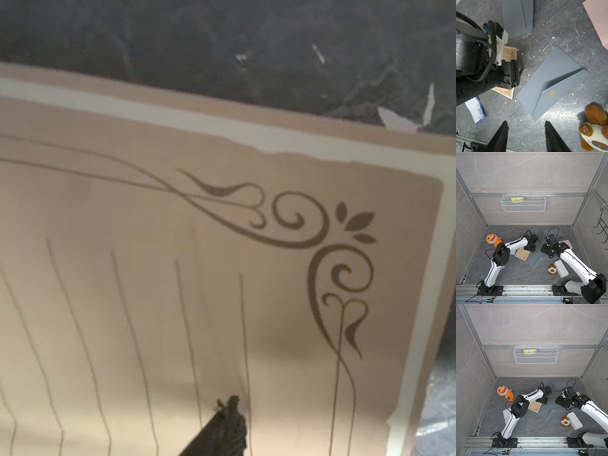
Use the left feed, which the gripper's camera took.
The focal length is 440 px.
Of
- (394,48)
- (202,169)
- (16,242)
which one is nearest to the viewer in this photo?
(394,48)

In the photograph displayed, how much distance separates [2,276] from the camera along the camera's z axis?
4.59 inches

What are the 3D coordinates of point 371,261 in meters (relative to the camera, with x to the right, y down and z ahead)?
(0.028, 0.007, 0.085)

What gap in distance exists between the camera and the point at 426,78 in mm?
69

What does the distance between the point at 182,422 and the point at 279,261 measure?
4.7 cm

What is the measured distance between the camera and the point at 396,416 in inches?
3.79

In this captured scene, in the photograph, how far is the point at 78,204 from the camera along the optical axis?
0.340ft

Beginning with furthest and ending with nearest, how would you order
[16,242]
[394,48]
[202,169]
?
[16,242], [202,169], [394,48]

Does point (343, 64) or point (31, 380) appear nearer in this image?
point (343, 64)

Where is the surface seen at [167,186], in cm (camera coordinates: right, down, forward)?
(-1.0, -0.8, 9.5)

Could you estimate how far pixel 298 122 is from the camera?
81 millimetres

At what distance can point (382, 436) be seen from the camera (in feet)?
0.33

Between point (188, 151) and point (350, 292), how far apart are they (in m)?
0.04

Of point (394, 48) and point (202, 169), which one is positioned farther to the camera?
point (202, 169)

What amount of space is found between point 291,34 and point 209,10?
0.049 feet

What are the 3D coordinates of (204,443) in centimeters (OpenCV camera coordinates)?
(-0.3, 3.7, 9.1)

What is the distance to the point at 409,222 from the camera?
79 mm

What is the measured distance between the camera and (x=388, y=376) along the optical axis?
0.306 feet

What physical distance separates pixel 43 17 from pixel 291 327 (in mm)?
72

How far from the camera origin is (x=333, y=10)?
7.2 centimetres

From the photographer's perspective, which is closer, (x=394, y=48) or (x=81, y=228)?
(x=394, y=48)

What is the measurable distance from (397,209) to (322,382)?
0.04 meters

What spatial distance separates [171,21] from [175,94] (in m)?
0.01
